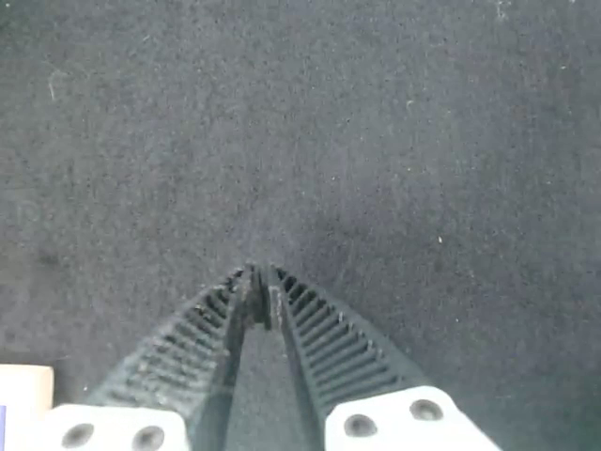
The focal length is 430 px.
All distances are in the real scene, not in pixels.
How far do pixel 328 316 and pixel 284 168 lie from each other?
0.204ft

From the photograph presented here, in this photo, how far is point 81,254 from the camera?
0.487 ft

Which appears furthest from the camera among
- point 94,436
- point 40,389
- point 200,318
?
point 40,389

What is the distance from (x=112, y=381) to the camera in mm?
84

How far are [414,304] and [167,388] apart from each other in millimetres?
92

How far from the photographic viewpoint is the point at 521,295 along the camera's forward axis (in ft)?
0.486

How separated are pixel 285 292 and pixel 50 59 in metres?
0.121

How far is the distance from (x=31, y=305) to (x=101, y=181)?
49 mm

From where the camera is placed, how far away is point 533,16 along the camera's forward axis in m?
0.156

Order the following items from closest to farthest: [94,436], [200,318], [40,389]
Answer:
[94,436], [200,318], [40,389]

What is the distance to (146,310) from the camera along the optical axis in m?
0.147

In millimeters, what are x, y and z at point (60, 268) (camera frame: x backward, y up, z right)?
(-148, -17, -81)

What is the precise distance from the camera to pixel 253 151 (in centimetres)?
15.2

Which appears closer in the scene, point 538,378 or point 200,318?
point 200,318

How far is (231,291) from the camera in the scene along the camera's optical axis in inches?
4.52

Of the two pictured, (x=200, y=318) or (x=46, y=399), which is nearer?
(x=200, y=318)

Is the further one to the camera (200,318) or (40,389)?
(40,389)

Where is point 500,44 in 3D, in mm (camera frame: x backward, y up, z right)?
(-155, 63, 74)

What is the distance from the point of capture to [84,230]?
5.87 inches

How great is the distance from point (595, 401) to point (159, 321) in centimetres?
15.2

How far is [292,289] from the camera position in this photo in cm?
11.7

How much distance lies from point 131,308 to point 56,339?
0.027m

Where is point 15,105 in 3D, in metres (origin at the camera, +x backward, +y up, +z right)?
(-0.153, 0.040, -0.100)
